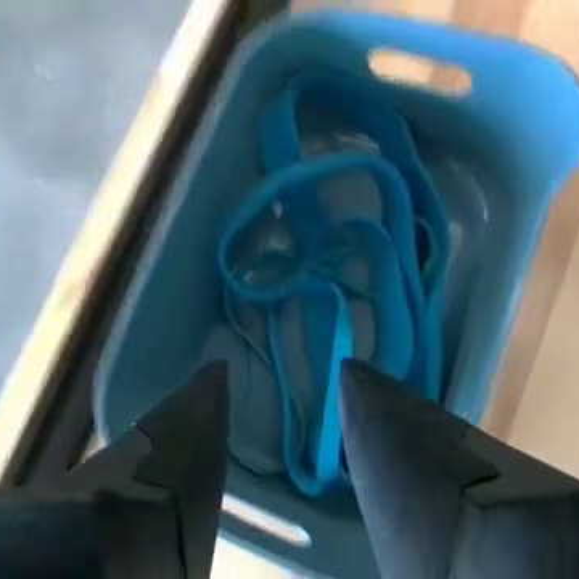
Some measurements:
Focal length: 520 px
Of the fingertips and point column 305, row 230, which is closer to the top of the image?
point column 305, row 230
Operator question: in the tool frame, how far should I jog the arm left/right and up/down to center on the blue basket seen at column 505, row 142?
7.4 centimeters to the right / 4.4 centimeters up
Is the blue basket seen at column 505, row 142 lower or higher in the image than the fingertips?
higher
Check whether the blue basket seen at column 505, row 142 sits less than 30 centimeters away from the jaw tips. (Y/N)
Y
